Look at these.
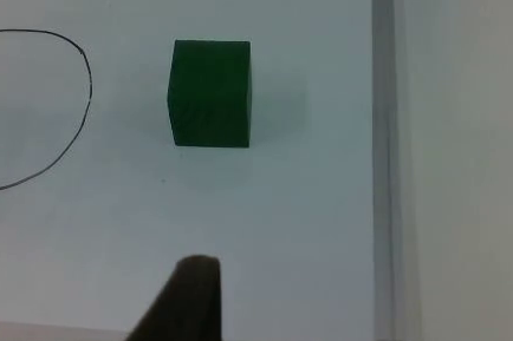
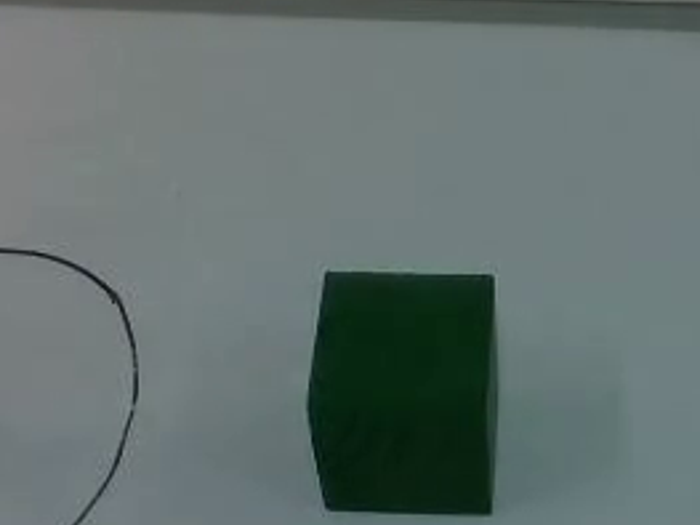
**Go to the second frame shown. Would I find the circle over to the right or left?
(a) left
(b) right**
a

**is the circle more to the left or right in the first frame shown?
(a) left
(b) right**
a

